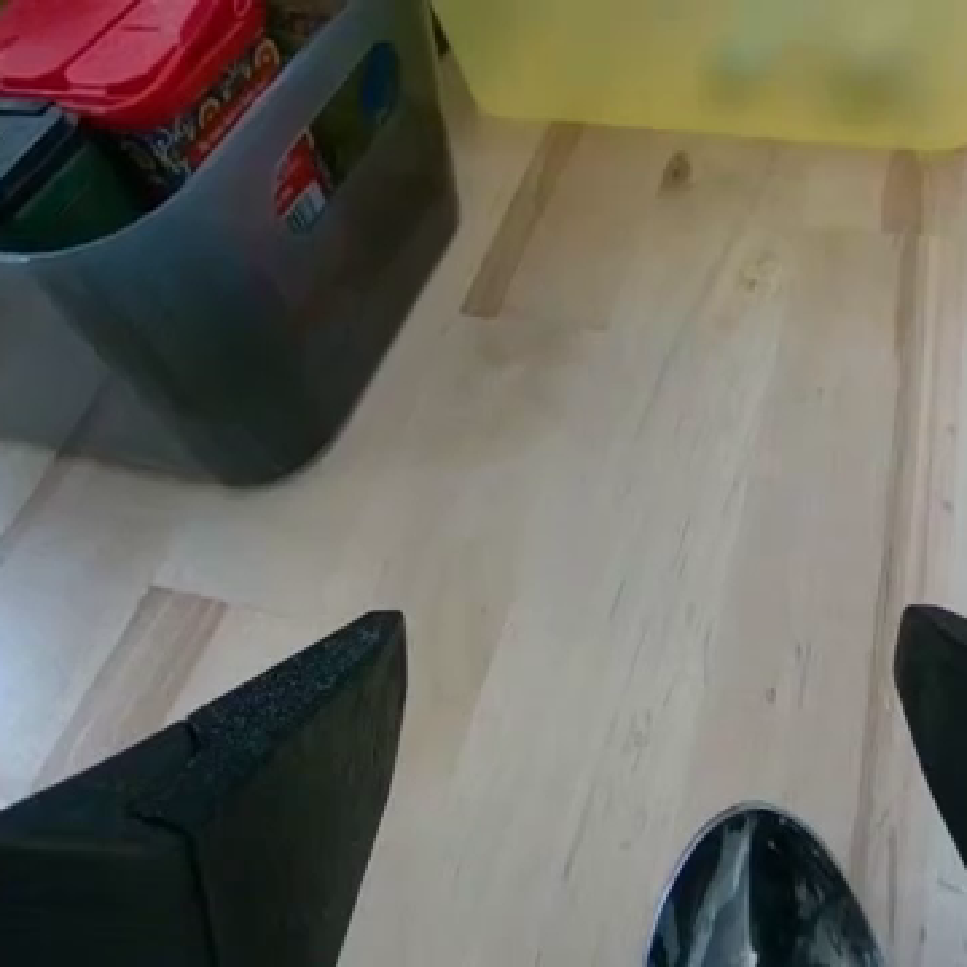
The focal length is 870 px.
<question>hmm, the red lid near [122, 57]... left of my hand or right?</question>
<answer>left</answer>
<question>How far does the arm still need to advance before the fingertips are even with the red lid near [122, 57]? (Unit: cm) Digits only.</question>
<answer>9.7</answer>
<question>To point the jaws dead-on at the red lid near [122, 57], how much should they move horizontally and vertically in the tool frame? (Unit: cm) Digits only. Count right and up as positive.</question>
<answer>(-10.2, 7.9)</answer>
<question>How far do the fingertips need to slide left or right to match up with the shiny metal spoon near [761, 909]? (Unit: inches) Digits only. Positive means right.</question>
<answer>0.7</answer>
